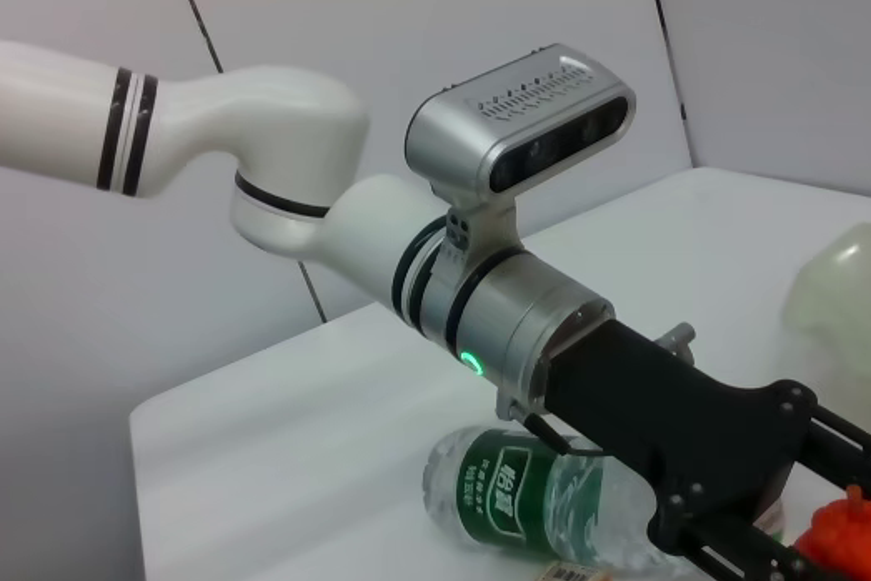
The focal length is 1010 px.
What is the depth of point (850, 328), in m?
0.541
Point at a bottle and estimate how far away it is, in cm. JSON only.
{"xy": [500, 490], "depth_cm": 47.8}
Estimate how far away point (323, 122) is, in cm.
46.1
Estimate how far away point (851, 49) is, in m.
0.751
